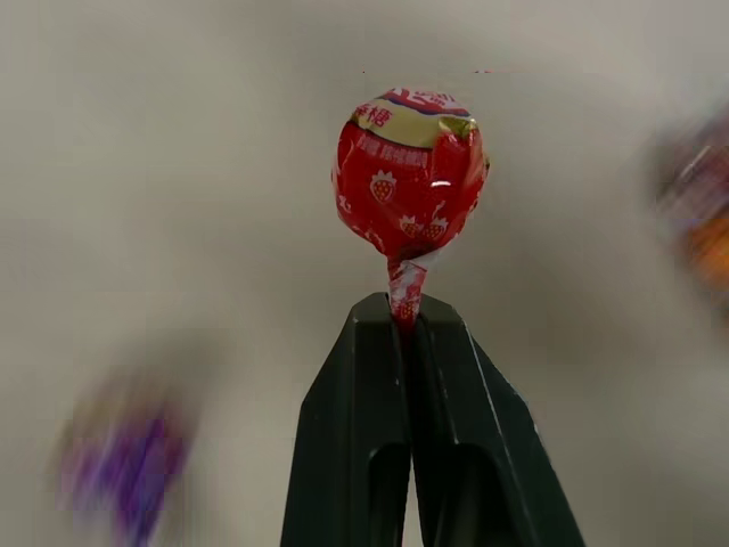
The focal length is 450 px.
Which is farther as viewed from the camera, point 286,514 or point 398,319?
point 398,319

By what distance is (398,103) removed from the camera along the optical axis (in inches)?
2.97

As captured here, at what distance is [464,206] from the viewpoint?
0.074 metres

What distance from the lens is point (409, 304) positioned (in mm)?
79

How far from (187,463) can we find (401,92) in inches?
3.95

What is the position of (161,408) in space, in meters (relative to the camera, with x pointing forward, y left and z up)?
(0.113, 0.051, -0.034)

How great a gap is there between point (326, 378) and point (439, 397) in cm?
1.7

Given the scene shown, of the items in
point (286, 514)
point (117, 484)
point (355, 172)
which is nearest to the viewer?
point (286, 514)

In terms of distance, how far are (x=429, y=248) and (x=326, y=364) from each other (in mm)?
26

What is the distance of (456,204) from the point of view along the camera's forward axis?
0.242ft

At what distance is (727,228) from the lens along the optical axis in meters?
0.181

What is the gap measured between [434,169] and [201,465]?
0.093m

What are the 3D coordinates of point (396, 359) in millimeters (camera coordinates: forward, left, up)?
(68, -5, -13)

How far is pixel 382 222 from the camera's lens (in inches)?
2.93

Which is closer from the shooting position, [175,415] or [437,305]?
[437,305]

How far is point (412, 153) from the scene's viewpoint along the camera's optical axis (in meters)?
0.072

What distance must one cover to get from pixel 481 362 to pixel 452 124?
3.9 cm

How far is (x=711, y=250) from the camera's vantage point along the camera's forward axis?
0.186 m

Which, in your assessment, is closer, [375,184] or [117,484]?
[375,184]

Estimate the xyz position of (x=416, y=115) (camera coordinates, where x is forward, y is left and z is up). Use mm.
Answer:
(74, -9, 26)

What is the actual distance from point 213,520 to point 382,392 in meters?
0.076

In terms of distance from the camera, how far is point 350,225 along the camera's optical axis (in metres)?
0.079

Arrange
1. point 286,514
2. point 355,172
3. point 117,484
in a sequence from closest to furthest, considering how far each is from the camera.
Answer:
point 286,514 < point 355,172 < point 117,484
